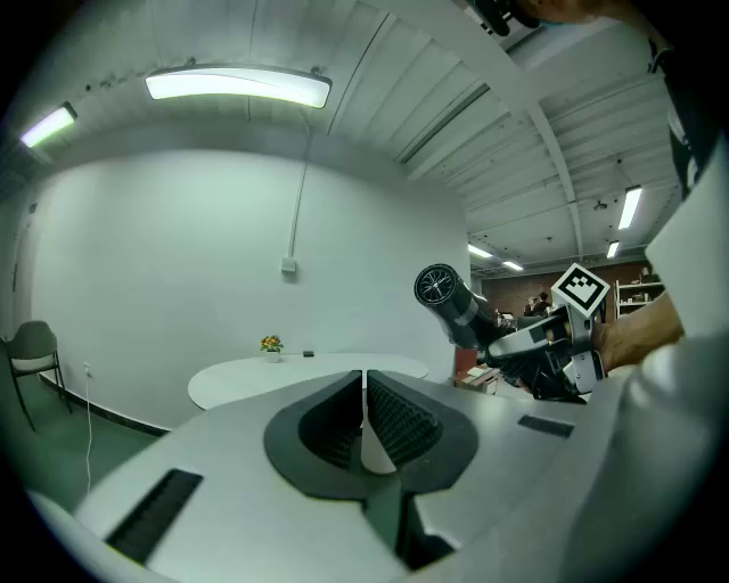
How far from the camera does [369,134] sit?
121.9cm

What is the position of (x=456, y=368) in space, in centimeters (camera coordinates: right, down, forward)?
(98.5, 84.9, 163.8)

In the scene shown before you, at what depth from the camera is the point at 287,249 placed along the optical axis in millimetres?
1024

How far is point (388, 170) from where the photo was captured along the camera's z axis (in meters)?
1.423

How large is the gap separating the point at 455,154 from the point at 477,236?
2.313 meters

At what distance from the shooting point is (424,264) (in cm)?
151.8

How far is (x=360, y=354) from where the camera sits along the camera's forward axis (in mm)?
1130

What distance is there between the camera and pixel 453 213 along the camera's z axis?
1.802 metres

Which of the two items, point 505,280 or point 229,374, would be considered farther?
point 505,280

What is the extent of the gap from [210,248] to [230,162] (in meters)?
0.646

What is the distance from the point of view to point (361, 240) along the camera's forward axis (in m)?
1.254

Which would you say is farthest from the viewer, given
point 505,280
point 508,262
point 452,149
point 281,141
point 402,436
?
point 505,280

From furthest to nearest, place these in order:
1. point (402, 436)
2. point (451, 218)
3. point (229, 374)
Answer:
point (451, 218) > point (229, 374) > point (402, 436)

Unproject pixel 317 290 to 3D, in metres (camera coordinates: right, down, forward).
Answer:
(-0.310, 0.006, 1.094)

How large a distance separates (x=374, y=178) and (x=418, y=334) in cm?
142.3

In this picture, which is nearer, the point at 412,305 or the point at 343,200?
the point at 343,200

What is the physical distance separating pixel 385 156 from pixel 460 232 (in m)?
1.192

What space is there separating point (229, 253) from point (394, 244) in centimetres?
118.9

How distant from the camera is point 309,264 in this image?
3.545 feet

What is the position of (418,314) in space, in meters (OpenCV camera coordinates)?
(0.468, 0.217, 1.453)

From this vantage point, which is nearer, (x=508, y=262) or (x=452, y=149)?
(x=452, y=149)

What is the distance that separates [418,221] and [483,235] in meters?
2.448

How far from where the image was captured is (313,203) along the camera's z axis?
1108 millimetres
